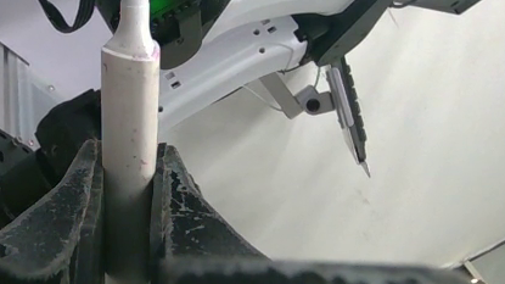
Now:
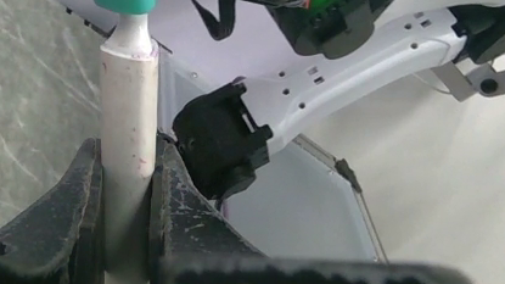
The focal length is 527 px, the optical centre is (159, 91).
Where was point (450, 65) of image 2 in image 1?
[285, 82]
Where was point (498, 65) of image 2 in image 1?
[320, 87]
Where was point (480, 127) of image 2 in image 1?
[305, 142]
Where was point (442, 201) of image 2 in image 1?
[271, 213]
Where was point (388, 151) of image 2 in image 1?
[227, 167]
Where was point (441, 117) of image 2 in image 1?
[274, 133]
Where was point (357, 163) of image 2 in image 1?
[200, 179]
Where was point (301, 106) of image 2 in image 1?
[162, 113]
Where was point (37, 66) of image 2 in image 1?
out of view
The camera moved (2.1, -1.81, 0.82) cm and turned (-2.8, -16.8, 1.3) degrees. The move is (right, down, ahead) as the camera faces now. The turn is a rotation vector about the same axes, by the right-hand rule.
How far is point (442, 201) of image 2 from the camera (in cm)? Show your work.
Same point in image 1: (271, 213)
Lens distortion: small
With the camera's turn undone = (271, 213) rotated by (2.8, 16.8, -1.3) degrees = (449, 194)
Parallax in x = 449 - 442 = 7 px, too small to triangulate
Depth by eye: about 142.1 cm
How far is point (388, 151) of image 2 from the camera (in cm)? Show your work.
Same point in image 1: (227, 167)
Lens distortion: small
With the camera's turn undone = (227, 167) rotated by (2.8, 16.8, -1.3) degrees = (396, 143)
Parallax in x = 396 - 388 = 8 px, too small to triangulate
Depth by eye: about 124.9 cm
